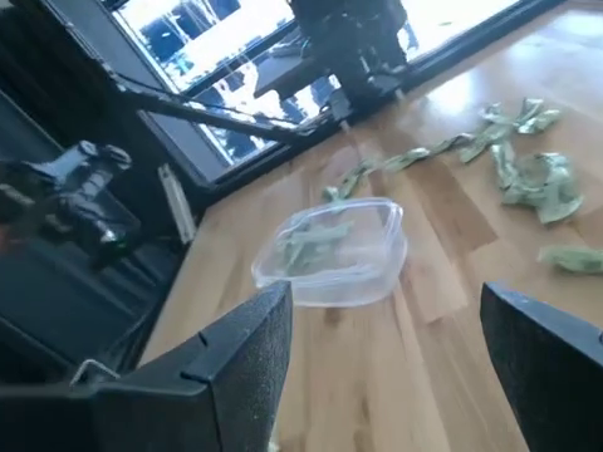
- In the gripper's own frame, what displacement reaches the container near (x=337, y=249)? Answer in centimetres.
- Left 2.7 cm; down 10.4 cm; forward 26.7 cm
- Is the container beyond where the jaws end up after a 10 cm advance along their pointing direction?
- Yes
